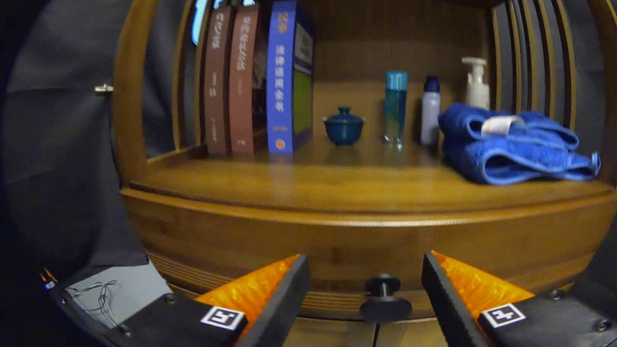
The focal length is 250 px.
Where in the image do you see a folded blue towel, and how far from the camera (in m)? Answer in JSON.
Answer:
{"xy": [516, 152], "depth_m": 0.171}

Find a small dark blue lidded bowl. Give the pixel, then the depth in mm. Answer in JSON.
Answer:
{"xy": [344, 125], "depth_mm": 382}

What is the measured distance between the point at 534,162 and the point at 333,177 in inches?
8.00

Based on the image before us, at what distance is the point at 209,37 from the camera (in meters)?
0.304

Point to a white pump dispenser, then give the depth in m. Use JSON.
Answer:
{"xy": [478, 83], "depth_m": 0.328}

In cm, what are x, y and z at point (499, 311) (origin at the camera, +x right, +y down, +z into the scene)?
(6.2, 6.0, 5.6)

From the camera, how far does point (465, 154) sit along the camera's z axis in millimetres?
211

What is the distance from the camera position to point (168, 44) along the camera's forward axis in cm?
80.6

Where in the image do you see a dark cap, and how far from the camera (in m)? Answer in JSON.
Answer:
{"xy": [432, 85], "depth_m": 0.354}

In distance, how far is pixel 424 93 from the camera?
366 mm

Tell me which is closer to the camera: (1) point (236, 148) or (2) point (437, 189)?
(2) point (437, 189)

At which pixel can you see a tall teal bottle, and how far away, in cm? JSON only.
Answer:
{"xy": [396, 106], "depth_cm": 37.4}

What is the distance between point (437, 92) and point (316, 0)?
1.141ft

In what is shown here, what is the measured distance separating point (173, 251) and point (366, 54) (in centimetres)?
48.3

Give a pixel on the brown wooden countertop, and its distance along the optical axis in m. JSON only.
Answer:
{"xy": [329, 183], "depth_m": 0.232}

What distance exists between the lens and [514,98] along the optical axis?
31.3 cm

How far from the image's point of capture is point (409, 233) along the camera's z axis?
0.152m

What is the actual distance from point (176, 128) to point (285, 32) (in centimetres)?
21.2

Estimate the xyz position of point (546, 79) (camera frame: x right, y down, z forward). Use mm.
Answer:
(340, -157, 214)

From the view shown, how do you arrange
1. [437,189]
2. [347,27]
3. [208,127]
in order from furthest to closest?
[347,27] → [208,127] → [437,189]

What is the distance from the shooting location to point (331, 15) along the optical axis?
41.8 cm

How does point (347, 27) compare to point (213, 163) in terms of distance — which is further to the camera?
point (347, 27)

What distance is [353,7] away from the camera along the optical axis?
1.320 feet
